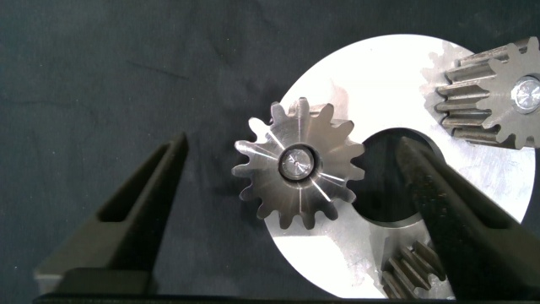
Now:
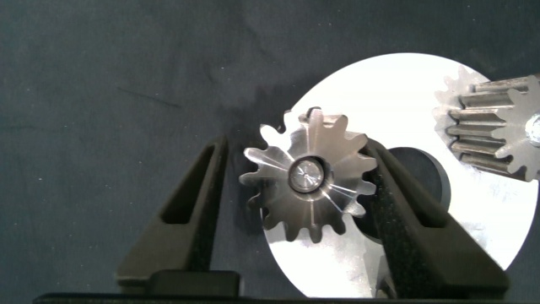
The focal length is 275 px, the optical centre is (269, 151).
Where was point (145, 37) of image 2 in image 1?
[152, 11]
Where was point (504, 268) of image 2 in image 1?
hidden
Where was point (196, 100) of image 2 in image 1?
[202, 71]
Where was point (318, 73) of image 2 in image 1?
[322, 42]
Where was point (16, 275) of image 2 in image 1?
[33, 247]
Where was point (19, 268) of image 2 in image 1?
[36, 240]
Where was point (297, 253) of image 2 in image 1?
hidden
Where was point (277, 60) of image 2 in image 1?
[281, 30]
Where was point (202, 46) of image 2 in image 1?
[208, 18]
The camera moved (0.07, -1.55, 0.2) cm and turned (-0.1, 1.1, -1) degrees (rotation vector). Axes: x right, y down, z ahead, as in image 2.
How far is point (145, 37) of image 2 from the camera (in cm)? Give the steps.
Match in image 1: (152, 11)
Lens distortion: small
With the camera's turn undone = (152, 11) rotated by (0.1, -1.1, 1) degrees = (148, 7)
Disparity in y = 7 - 37 = -30 px
Pixels from centre = 7 - 151 = -144 px
Depth = (focal length × move down - pixels from centre × move ahead) / disparity = (275 × (-1.55) - (-144) × 0.2) / (-30) = (-426.25 - (-28.8)) / (-30) = -397.45 / (-30) = 13.2 cm
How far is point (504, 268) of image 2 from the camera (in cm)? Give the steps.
Match in image 1: hidden, so can't triangulate
Depth by eye ≈ 14.2 cm
